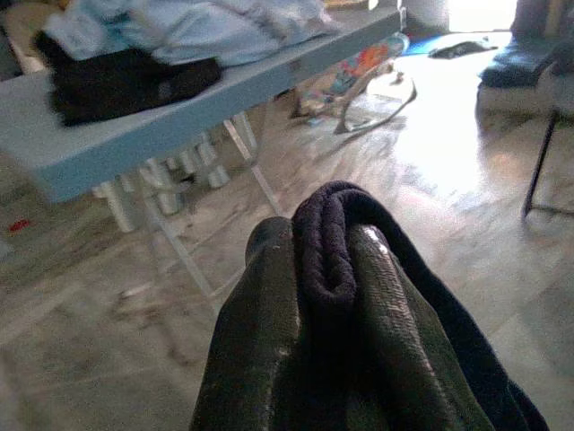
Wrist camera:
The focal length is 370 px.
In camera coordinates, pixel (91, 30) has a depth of 21.4 in.
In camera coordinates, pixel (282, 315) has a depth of 2.3 in.
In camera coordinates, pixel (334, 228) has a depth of 3.0 in.
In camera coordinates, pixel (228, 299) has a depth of 2.7 in.
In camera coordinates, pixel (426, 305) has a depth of 2.5 in.
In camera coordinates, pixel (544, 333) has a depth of 35.5 in.
